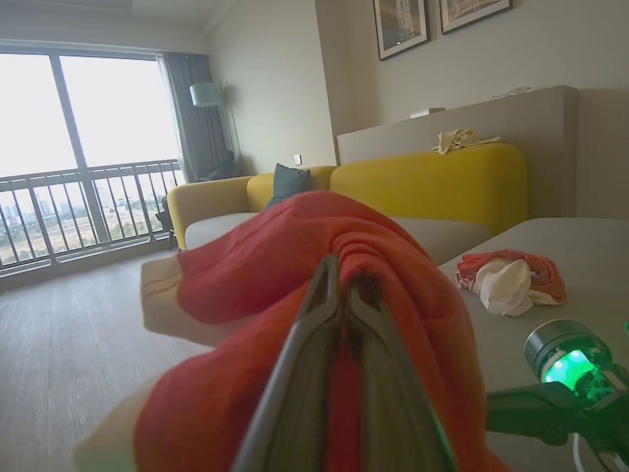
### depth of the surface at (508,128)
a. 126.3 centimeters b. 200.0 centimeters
a

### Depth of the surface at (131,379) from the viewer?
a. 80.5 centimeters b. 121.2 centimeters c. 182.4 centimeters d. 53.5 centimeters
b

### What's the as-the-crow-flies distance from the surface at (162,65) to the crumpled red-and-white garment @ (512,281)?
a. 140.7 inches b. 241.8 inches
a

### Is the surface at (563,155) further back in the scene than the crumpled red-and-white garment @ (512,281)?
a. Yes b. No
a

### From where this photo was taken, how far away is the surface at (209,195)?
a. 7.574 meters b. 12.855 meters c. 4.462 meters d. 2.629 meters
d

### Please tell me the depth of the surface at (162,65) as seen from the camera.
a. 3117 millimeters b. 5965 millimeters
a

